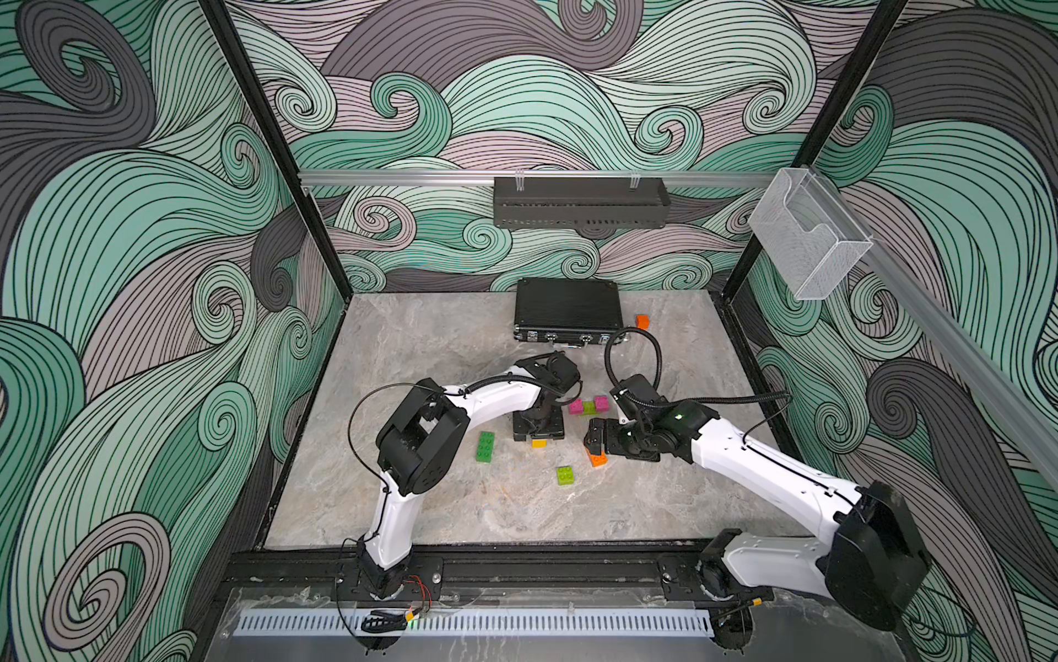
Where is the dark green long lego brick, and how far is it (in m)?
(486, 443), 0.910 m
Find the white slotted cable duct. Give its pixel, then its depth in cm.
(572, 622), 71.1 cm
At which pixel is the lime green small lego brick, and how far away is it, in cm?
(565, 475), 86.3 cm
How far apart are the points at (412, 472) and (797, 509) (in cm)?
45.7
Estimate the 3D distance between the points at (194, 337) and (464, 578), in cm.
65.4
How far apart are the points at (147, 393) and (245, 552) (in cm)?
41.1
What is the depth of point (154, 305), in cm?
61.8
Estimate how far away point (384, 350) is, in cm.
110.1
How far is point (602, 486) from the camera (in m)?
0.865
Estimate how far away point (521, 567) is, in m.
0.775
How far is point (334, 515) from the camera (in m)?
0.822
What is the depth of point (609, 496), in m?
0.852
